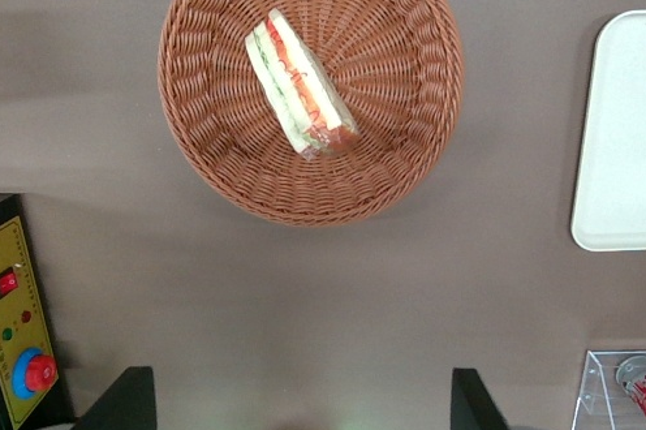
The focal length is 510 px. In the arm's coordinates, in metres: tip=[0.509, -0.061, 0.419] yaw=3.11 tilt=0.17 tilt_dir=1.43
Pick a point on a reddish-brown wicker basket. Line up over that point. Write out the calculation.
Reddish-brown wicker basket: at (365, 5)
Spot straight below the gripper: (338, 137)
Error right in the picture ≈ 0.029 m
Error up in the picture ≈ 0.134 m
Picture right, in the arm's axes = (cos(yaw), sin(yaw)) = (cos(3.11), sin(3.11)) = (-1.000, 0.032)
Picture up, in the arm's axes = (-sin(yaw), cos(yaw)) = (-0.032, -1.000)
Move = error right · picture right + error up · picture up = 0.029 · (-1.000, 0.032) + 0.134 · (-0.032, -1.000) = (-0.033, -0.133) m
New position = tip + move = (0.509, -0.061) + (-0.033, -0.133) = (0.476, -0.194) m
Length of the move = √((-0.033)² + (-0.133)²) = 0.137 m
Already lined up (within 0.02 m)? 0.137 ≥ 0.02, so no
